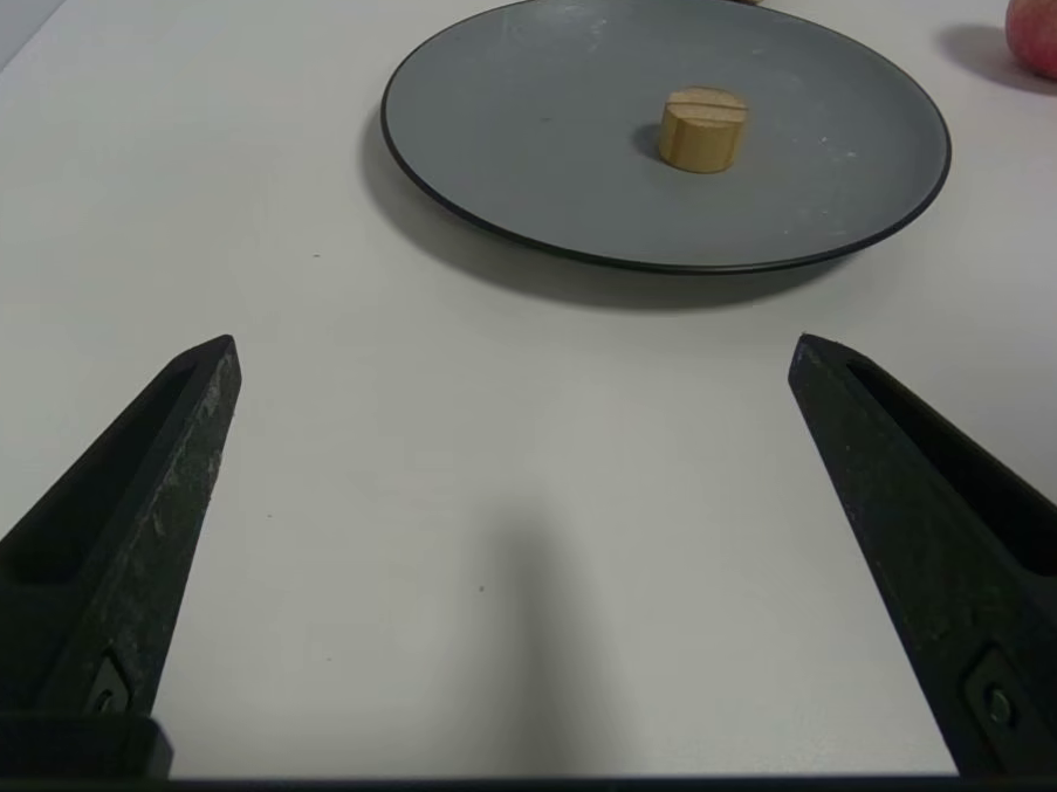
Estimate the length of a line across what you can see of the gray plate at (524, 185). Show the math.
True size ≈ 21.7 cm
Edges: (382, 132), (948, 132)
Apparent size = 948 - 382 = 566 px
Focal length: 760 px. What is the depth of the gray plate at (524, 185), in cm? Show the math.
Distance from the camera = focal length × true size / apparent size = 760 × 21.7 / 566 = 29.1 cm
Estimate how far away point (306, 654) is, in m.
0.182
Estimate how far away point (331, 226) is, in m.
0.294
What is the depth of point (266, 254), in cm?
28.4
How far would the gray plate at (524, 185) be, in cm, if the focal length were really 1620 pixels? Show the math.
Distance from the camera = focal length × true size / apparent size = 1620 × 21.7 / 566 = 62.1 cm
